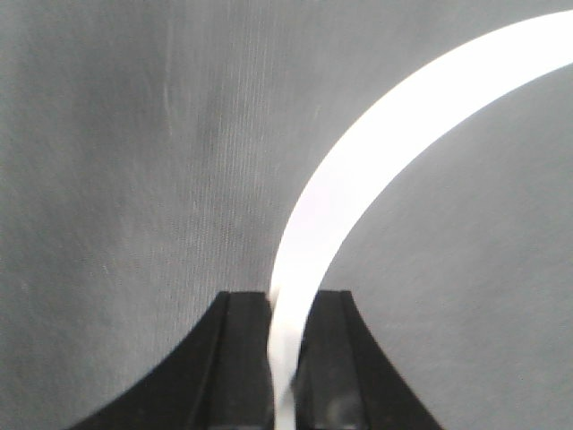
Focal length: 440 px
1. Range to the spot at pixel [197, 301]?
10.8 in
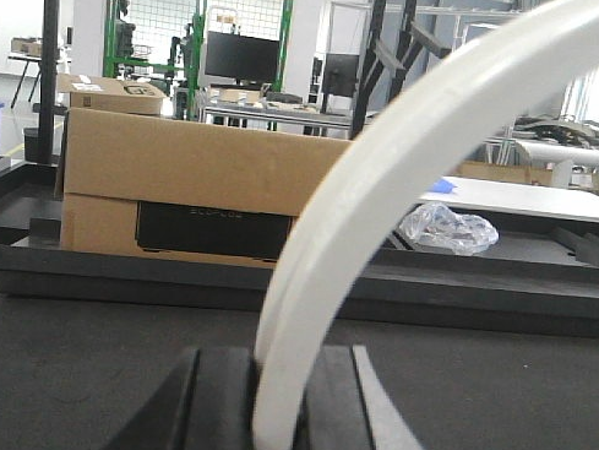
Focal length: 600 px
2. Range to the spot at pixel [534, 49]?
3.1 in
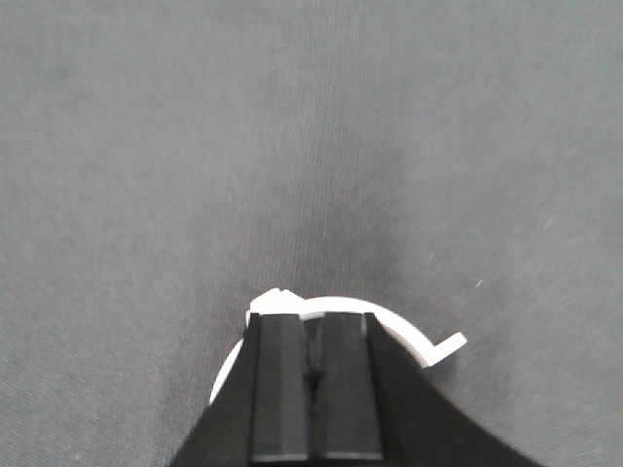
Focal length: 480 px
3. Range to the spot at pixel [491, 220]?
10.9 in
